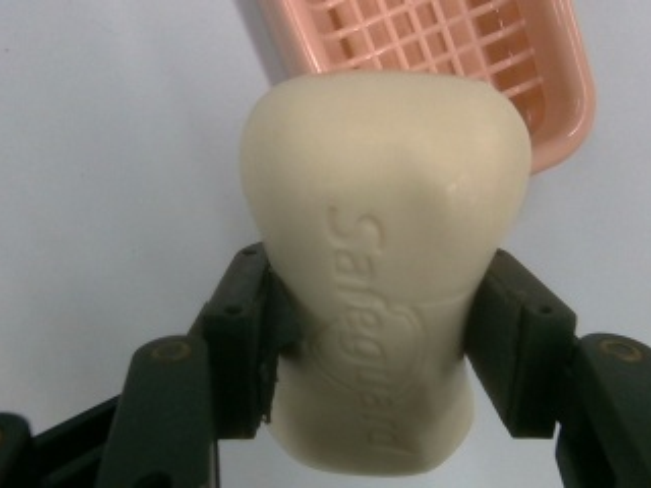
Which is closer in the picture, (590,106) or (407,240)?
(407,240)

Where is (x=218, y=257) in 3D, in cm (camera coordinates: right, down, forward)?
(-4.0, 0.5, 16.8)

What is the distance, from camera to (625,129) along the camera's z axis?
0.602 feet

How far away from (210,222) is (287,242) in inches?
3.74

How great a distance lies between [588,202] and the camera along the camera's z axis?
0.614 ft

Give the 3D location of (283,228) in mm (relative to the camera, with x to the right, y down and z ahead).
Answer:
(-7, -3, 77)

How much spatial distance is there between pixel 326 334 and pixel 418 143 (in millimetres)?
38

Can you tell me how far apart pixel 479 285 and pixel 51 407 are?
168 mm

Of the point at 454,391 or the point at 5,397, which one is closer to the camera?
the point at 454,391

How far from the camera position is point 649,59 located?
0.179 meters

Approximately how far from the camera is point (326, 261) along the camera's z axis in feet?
0.249

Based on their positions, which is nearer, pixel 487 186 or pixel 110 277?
pixel 487 186

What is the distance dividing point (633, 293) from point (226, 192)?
18.5cm

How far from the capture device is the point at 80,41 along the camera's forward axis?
148 millimetres

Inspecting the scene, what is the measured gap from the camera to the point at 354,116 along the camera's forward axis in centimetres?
7.1

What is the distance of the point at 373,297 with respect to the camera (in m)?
0.078

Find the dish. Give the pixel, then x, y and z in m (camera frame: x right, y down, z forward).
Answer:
[466, 62], at (0.053, -0.068, 0.164)

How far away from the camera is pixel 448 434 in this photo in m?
0.093
